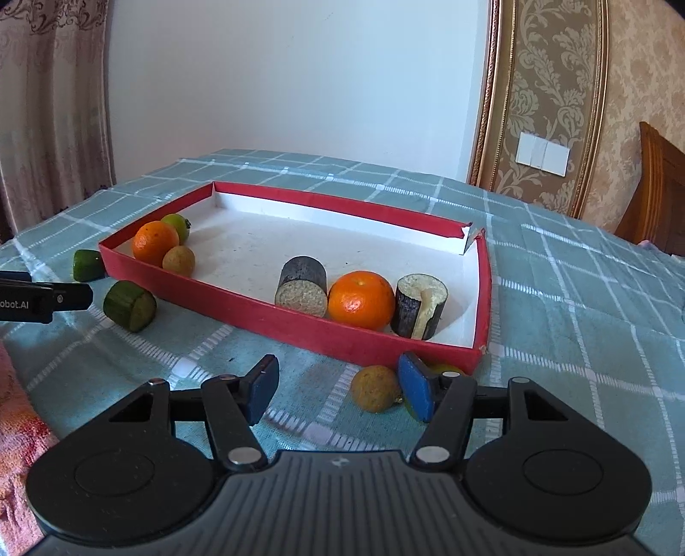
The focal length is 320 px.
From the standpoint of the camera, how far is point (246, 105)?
81.1 centimetres

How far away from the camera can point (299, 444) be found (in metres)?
0.142

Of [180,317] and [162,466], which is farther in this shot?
[180,317]

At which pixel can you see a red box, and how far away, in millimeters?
(266, 306), 183 millimeters

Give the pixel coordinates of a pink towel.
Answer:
[17,428]

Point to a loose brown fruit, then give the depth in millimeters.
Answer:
(376,389), 153 millimeters

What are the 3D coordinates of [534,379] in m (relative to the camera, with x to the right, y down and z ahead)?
(0.134, 0.064, 0.184)

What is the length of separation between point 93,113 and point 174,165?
0.642 meters

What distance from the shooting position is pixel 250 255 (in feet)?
0.941

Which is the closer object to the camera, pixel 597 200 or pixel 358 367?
pixel 358 367

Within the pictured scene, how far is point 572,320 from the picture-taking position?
24.1 cm

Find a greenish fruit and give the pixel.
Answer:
(445, 369)

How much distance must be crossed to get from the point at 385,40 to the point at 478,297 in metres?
0.811

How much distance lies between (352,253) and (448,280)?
93 mm

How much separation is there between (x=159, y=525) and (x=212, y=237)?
0.308 m

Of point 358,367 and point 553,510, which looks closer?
point 553,510

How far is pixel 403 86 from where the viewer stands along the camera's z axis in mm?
742

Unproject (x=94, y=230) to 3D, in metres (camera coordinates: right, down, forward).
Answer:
(-0.322, -0.073, 0.325)

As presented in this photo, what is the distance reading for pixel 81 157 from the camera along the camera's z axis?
0.778 metres

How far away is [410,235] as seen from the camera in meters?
0.327

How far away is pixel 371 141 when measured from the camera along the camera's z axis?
839 mm
